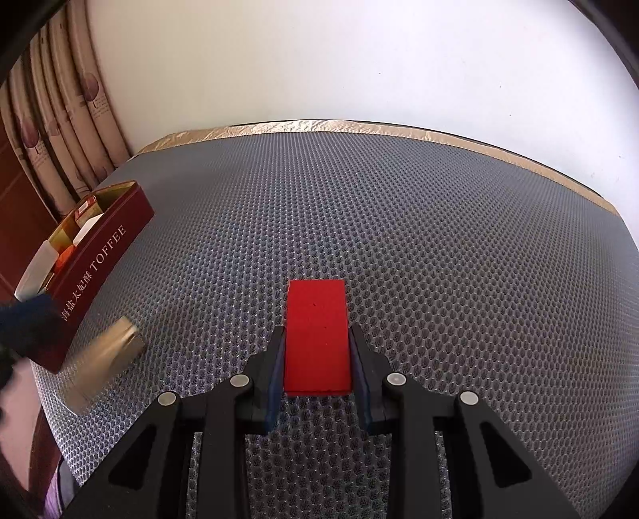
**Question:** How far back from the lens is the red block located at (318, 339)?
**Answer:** approx. 11.1 centimetres

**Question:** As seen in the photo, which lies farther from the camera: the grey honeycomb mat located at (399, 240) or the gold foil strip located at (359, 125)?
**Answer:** the gold foil strip

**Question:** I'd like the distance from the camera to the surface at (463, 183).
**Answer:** approx. 22.0 centimetres

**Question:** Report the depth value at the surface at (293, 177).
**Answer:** approx. 25.6 centimetres

